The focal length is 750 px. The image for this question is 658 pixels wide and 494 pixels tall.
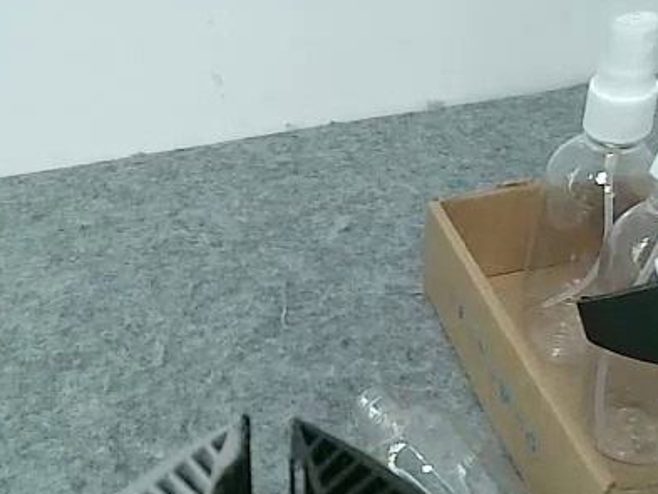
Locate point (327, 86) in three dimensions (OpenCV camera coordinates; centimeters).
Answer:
(-0.1, -10.5, 50.7)

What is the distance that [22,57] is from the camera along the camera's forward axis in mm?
450

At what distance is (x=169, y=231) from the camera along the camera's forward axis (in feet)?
1.388

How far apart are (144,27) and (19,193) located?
122 millimetres

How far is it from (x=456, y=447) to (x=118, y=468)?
0.142 meters

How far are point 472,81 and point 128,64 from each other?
22.8cm

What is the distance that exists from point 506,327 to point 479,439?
0.056 m

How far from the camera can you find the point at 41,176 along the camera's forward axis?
0.465 m

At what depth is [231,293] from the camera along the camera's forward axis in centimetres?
38.5

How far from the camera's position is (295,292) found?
0.384m

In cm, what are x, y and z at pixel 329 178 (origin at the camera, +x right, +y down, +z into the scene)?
(0.0, -4.0, 45.2)

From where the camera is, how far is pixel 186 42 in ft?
1.531

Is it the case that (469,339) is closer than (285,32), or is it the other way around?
(469,339)

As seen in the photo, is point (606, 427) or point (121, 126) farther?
point (121, 126)

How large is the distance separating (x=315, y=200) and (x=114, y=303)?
0.421 feet

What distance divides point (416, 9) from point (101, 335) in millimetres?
280

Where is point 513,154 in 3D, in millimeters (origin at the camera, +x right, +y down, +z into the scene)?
(111, -55, 461)

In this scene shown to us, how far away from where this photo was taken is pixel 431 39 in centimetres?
50.2

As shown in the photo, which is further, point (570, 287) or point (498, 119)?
point (498, 119)

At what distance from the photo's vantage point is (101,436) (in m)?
0.323

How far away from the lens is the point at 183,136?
506 millimetres
